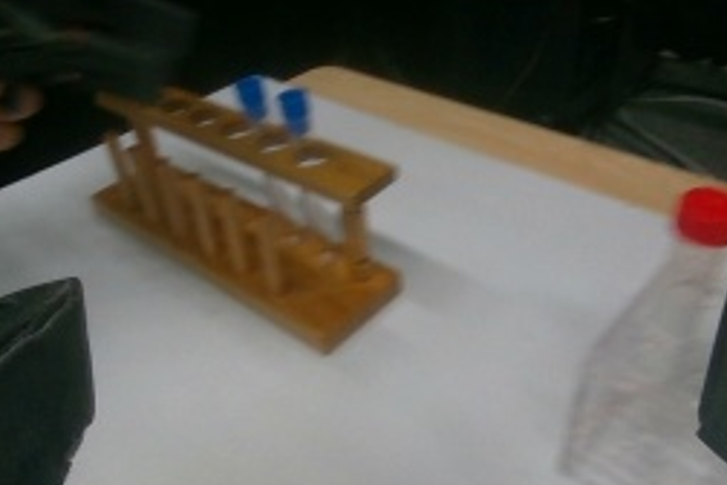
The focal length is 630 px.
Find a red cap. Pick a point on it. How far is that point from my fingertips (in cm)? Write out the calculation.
Where the fingertips would meet: pixel (380, 304), depth ≈ 11.2 cm
Red cap: pixel (711, 212), depth ≈ 19.9 cm
Forward = object depth - fingertip depth = 19.9 - 11.2 = 8.7 cm
Right of the fingertips ≈ 11.3 cm
Down from the fingertips ≈ -2.4 cm
Distance = sqrt(forward^2 + right^2 + down^2) = sqrt(8.7^2 + 11.3^2 + (-2.4)^2) = 14.5 cm
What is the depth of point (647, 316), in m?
0.242
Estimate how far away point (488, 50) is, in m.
1.543
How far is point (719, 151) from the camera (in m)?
1.603
